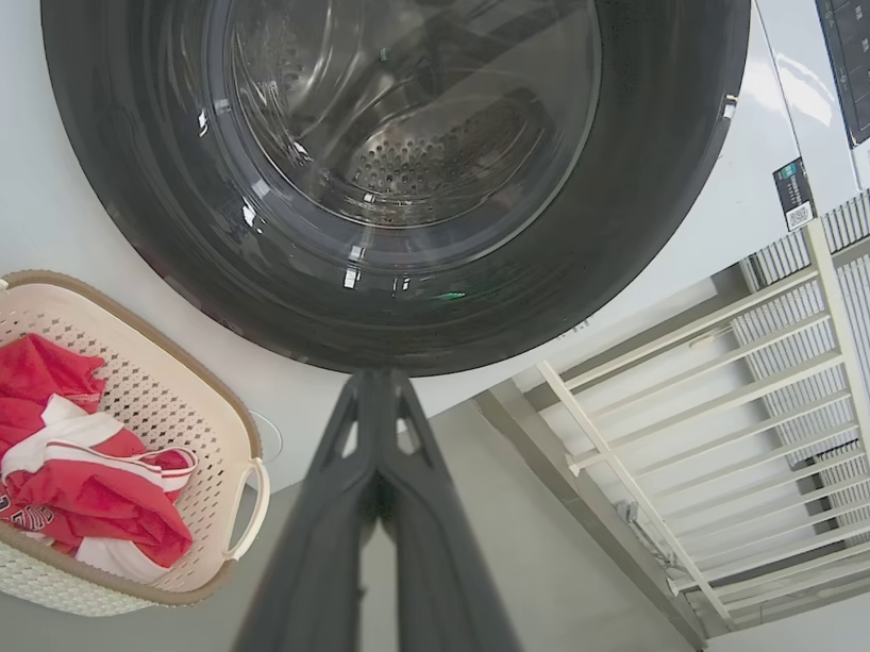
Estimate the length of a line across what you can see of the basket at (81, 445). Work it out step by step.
Actual span ≈ 25.4 cm
Opposite edges: (2, 590), (148, 326)
Span in the image = sqrt((148 - 2)^2 + (590 - 326)^2) = 302 px
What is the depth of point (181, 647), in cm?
53.9
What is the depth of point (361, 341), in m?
0.494
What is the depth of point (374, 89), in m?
0.431
